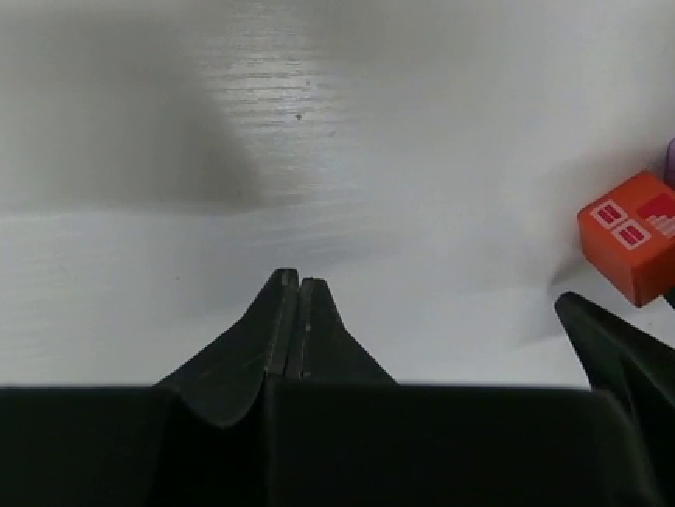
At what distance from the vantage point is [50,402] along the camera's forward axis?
0.03 meters

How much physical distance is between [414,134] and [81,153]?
0.08m

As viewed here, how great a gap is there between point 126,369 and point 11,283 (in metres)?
0.05

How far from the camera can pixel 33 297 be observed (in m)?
0.15

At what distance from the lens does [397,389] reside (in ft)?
0.12

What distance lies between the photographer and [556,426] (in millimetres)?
34

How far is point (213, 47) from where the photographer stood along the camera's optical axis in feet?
0.41

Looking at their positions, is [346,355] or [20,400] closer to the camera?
[20,400]

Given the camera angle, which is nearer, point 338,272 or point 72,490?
point 72,490

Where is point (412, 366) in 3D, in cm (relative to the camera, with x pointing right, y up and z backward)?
(2.9, -4.4, -24.3)

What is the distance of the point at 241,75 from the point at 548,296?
0.17 meters

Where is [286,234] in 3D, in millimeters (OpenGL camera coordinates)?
(-14, 5, -168)

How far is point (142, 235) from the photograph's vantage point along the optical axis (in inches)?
5.86

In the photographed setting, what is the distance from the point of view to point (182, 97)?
129mm

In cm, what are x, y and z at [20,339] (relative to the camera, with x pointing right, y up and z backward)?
(-8.1, -2.2, -15.5)

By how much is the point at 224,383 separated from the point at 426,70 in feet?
0.32

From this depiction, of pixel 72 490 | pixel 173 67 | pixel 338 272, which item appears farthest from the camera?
pixel 338 272

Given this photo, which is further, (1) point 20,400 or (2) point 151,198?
(2) point 151,198

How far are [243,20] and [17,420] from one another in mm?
106

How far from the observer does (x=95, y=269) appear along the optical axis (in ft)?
0.49

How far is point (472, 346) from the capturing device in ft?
0.82

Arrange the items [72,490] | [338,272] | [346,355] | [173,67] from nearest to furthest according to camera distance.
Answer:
[72,490], [346,355], [173,67], [338,272]

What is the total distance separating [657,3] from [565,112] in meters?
0.04
